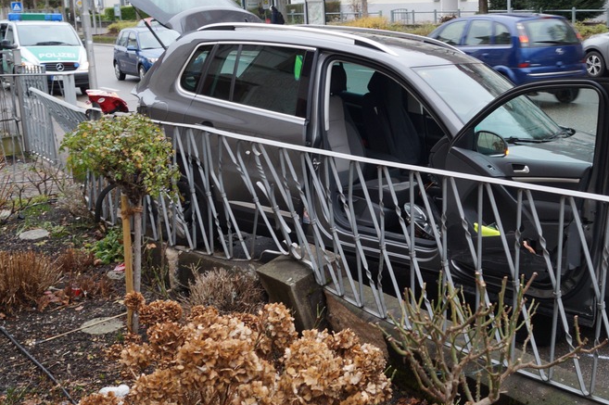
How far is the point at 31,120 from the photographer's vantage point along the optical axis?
37.5 ft

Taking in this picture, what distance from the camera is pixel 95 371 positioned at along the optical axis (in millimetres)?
4869

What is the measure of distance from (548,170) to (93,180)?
4.41 meters

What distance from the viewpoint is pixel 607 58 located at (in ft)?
69.1

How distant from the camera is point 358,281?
4850mm

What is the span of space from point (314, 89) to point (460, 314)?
12.9ft

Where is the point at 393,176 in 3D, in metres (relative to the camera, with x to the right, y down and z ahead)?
(0.51, -0.15, 5.19)

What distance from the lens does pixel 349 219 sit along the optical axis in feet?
15.6

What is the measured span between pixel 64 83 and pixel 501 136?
8.25 m

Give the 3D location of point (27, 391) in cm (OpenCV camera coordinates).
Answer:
(-138, 95, 470)

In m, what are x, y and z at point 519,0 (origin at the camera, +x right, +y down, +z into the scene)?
(8.28, -7.78, 34.81)

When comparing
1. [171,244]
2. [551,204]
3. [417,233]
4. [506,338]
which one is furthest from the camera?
[171,244]

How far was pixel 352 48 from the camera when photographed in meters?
6.27

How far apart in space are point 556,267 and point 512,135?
1.46 meters

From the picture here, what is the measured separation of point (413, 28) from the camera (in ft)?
109

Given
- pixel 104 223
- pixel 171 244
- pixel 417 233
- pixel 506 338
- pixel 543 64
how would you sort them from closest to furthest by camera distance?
pixel 506 338 → pixel 417 233 → pixel 171 244 → pixel 104 223 → pixel 543 64

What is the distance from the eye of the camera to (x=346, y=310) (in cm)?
475

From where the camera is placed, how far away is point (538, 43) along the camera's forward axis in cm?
1600

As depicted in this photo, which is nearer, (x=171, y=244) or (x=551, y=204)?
(x=551, y=204)

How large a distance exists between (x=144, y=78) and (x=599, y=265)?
17.5 feet

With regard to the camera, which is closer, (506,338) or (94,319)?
(506,338)

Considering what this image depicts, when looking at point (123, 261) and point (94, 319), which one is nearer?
point (94, 319)

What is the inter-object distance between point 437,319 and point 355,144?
12.6 feet
